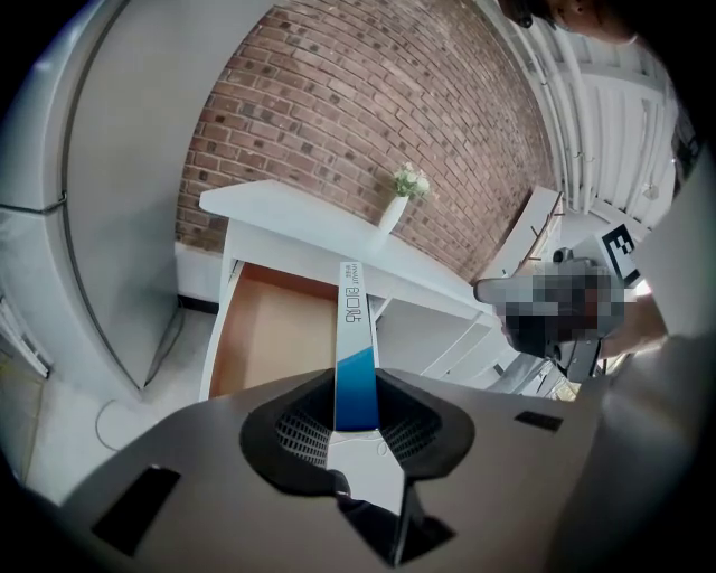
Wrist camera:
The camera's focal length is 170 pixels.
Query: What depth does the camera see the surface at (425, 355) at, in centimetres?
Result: 76.6
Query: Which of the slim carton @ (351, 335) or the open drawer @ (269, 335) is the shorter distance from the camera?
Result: slim carton
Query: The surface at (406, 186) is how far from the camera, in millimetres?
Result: 631
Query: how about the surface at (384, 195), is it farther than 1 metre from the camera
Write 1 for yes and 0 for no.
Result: 0
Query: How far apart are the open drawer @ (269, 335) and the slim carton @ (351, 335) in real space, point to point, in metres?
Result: 0.278
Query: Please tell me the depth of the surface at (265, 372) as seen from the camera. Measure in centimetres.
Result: 28.5
